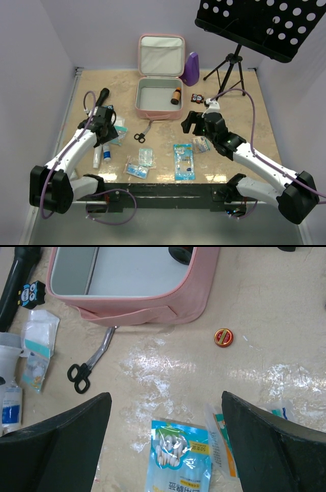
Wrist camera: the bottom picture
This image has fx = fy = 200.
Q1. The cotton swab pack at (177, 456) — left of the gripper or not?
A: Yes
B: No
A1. B

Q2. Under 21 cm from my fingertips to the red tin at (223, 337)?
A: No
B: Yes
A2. B

